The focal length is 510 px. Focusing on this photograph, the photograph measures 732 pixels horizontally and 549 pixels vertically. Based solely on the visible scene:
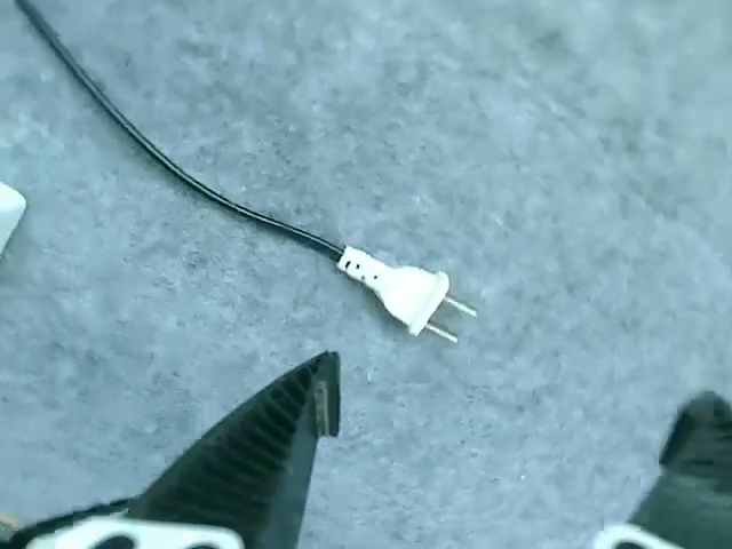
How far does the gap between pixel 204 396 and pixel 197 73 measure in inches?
4.60

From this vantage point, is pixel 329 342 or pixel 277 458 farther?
pixel 329 342

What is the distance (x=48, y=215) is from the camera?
176 millimetres

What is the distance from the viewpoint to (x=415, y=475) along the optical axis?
0.219 meters

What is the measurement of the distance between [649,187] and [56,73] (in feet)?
0.670

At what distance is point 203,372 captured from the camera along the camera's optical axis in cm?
19.7

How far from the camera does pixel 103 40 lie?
162mm

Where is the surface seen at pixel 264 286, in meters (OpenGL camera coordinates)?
(-0.042, -0.004, -0.189)

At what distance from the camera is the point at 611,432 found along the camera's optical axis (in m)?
0.218

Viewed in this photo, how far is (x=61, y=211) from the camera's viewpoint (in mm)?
176

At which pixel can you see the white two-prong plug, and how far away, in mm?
[399, 293], 188 mm

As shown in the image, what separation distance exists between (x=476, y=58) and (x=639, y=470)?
0.606ft

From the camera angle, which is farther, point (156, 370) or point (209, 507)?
point (156, 370)

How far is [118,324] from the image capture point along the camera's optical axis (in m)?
0.189

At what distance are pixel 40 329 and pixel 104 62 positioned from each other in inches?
3.84

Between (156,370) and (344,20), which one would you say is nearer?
(344,20)

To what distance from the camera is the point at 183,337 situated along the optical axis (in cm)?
19.2

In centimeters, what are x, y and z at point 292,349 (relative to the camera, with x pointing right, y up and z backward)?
(-3.3, -2.8, -19.7)
